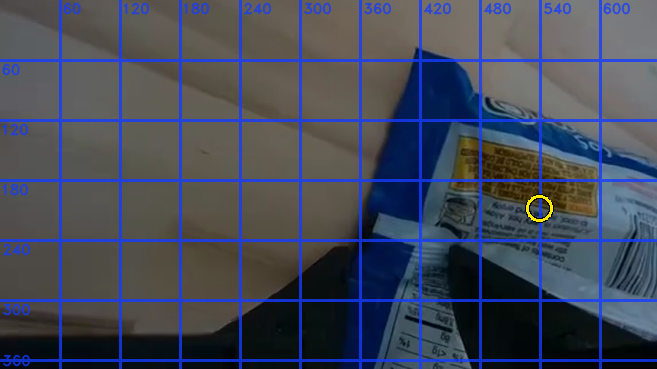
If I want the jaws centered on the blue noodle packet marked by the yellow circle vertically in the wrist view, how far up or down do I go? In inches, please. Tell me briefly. 0.6 inches up relative to the gripper axis.
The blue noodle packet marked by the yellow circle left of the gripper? No
